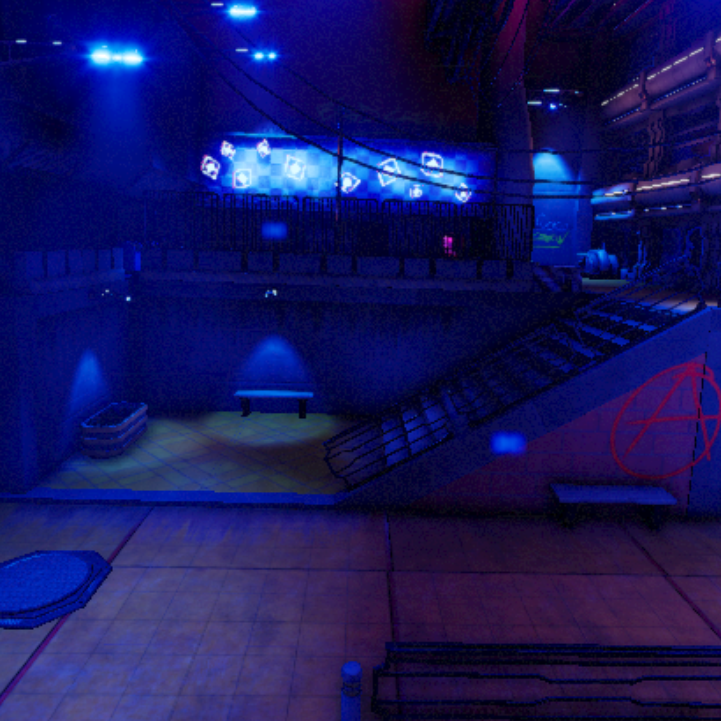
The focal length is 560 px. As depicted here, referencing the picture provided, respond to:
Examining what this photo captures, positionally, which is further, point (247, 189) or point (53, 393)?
point (247, 189)

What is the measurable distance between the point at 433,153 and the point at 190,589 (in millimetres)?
19262

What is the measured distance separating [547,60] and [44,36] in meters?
24.6

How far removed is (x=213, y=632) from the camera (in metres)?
8.69

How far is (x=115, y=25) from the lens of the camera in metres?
13.1

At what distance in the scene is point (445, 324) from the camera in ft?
59.6

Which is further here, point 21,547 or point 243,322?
point 243,322

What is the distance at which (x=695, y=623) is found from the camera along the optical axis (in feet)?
29.9

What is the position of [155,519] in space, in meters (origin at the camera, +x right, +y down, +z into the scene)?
(-4.18, 3.21, 11.91)

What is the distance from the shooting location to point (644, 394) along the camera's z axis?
12.0 m

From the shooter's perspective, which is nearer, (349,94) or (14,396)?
(14,396)

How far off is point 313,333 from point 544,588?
10671 millimetres

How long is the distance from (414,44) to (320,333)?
13723 mm

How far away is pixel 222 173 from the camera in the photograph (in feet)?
76.3

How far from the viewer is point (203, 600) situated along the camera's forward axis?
940 cm

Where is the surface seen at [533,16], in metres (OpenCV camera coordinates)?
(9.02, -17.94, 27.84)

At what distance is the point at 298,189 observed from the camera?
23390 millimetres

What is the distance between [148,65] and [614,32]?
23.2m

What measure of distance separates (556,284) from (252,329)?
33.5 ft

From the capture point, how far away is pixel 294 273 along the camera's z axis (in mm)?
17839

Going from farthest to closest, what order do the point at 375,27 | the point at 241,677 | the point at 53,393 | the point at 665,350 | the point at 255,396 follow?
the point at 375,27, the point at 255,396, the point at 53,393, the point at 665,350, the point at 241,677

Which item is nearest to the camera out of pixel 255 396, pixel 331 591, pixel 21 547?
pixel 331 591

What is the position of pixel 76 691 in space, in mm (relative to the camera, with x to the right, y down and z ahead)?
(-3598, 4173, 7569)
